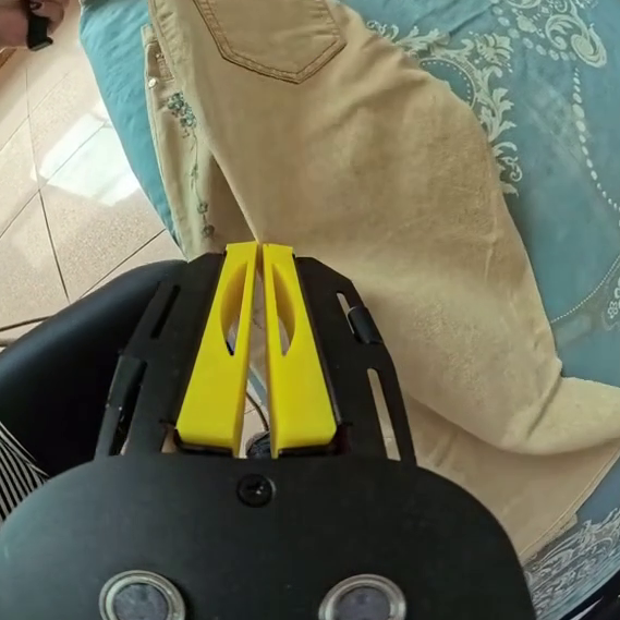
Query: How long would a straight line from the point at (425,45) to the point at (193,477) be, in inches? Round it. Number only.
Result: 16
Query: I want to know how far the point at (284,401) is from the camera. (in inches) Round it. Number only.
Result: 3
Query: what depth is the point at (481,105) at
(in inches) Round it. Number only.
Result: 10
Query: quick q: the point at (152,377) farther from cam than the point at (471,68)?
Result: No.
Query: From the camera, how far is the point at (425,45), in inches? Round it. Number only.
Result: 10
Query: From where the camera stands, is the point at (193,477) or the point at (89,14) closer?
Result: point at (193,477)
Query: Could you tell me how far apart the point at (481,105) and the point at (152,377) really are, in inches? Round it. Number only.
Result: 15
